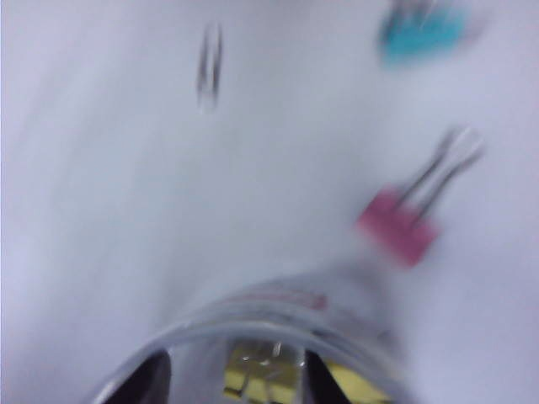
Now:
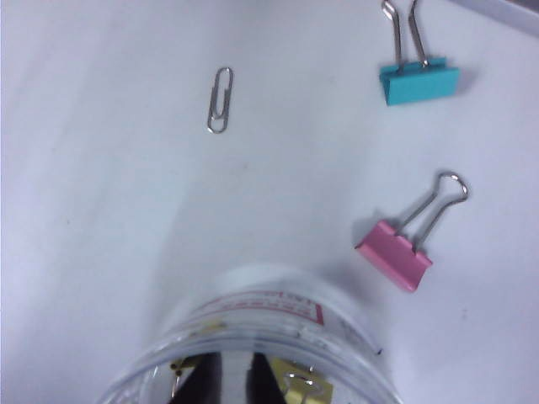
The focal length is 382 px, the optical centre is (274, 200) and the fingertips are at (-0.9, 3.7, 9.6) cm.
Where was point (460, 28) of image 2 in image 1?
out of view
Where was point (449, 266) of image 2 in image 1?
[457, 235]
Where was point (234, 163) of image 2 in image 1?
[227, 140]
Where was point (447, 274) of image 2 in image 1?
[455, 245]
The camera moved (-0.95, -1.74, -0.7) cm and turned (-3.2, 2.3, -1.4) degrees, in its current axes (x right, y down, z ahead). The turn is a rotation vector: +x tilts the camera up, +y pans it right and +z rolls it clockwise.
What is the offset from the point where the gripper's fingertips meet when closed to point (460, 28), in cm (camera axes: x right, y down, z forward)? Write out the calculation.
Match in image 1: out of view, so can't triangulate
Depth ~ 15.5 cm
Right of the camera = (x - centre x) * depth / focal length = (460 - 274) * 15.5 / 382 = 7.5 cm
Down from the camera = (y - centre y) * depth / focal length = (28 - 200) * 15.5 / 382 = -7.0 cm
From the fingertips = (right, down, depth) - fingertips = (7.5, -7.0, 15.5) - (-0.9, 3.7, 9.6) = (8.4, -10.7, 5.9) cm
Is that point where the fingertips would close? no
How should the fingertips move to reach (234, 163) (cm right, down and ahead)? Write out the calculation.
Match in image 1: (227, 140)
Lens distortion: small
With the camera's turn undone = (227, 140) rotated by (3.2, -2.3, 1.4) degrees = (213, 116)
Shift in y = 116 - 163 = -47 px
Pixels from centre = 116 - 200 = -84 px
Depth = (focal length * move down - pixels from centre * move ahead) / shift = (382 * (-1.74) - (-84) * (-0.7)) / (-47) = (-664.68 - 58.8) / (-47) = -723.48 / (-47) = 15.4 cm
Right of the camera = (x - centre x) * depth / focal length = (234 - 274) * 15.4 / 382 = -1.6 cm
Down from the camera = (y - centre y) * depth / focal length = (163 - 200) * 15.4 / 382 = -1.5 cm
From the fingertips = (right, down, depth) - fingertips = (-1.6, -1.5, 15.4) - (-0.9, 3.7, 9.6) = (-0.7, -5.2, 5.8) cm
Is that point where the fingertips would close? no
